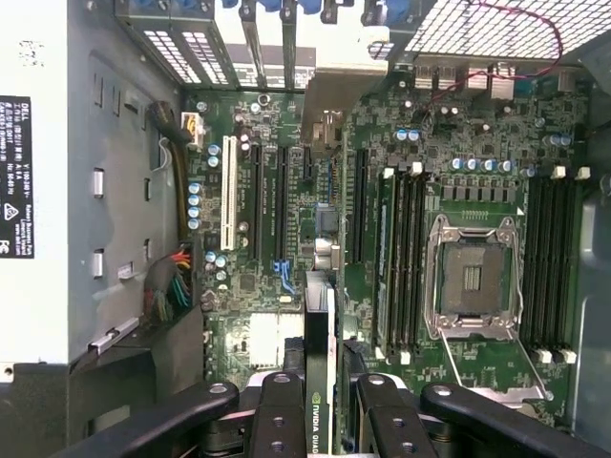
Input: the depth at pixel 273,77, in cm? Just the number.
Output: 26.5
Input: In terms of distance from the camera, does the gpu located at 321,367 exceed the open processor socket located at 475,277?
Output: no
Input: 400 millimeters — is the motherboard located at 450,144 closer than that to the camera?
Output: yes
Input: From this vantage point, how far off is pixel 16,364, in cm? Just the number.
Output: 15.2
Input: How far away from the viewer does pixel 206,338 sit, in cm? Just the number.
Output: 30.0
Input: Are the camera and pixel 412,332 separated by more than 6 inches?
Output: yes
